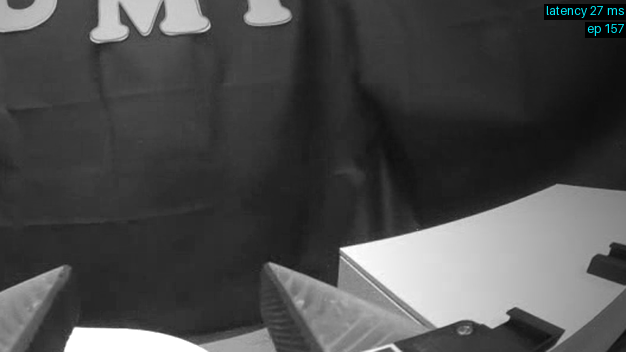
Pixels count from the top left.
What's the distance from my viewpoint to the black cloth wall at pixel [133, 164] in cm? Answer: 98.6 cm
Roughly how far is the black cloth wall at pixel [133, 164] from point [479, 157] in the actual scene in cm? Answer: 94.5 cm
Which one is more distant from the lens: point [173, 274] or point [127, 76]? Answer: point [173, 274]
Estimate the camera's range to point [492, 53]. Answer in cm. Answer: 91.1 cm
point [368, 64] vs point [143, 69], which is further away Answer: point [368, 64]
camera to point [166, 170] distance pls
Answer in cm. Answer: 103.3 cm
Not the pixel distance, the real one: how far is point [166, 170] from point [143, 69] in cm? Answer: 34.2 cm
